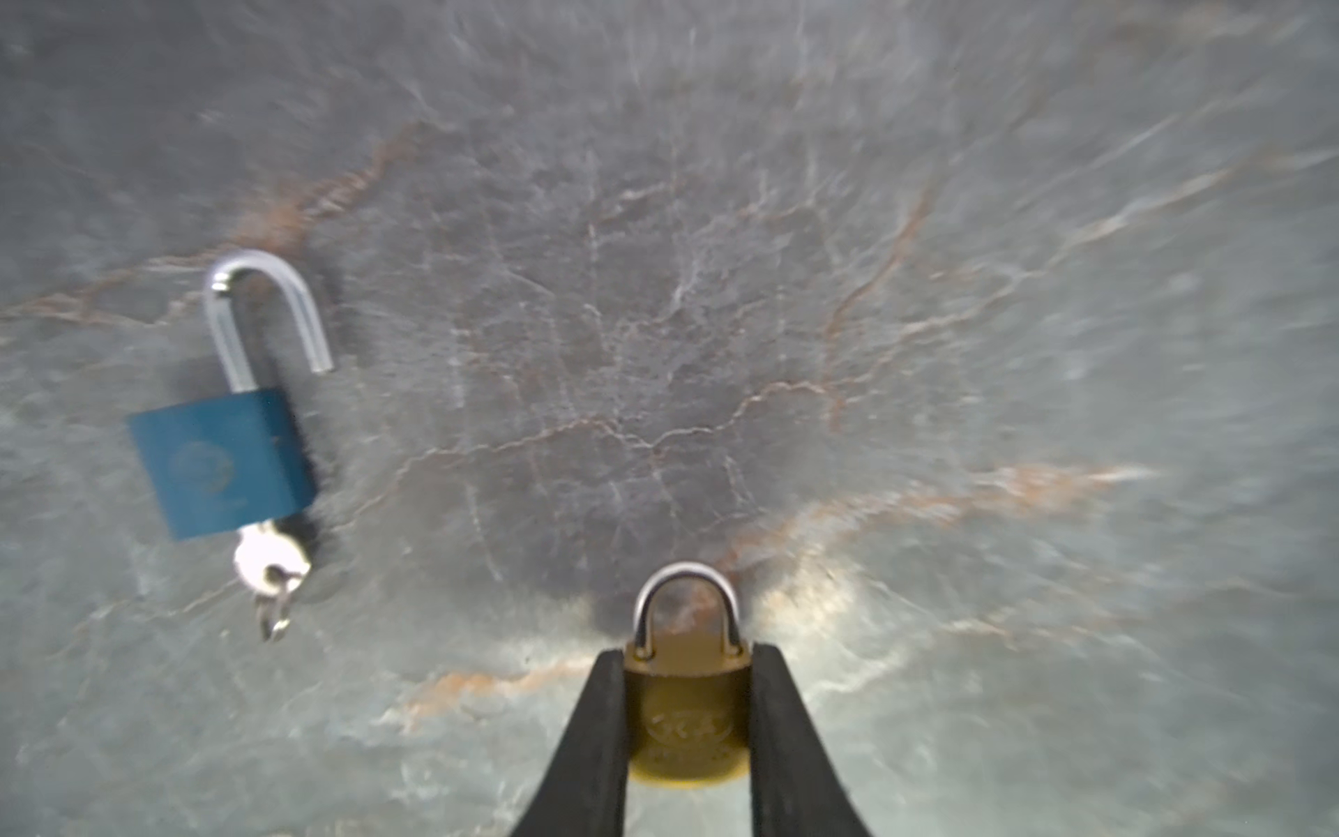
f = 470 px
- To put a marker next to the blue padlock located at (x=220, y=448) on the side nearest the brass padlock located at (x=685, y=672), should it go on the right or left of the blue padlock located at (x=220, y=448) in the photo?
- right
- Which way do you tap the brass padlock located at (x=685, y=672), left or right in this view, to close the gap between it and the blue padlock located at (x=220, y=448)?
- left
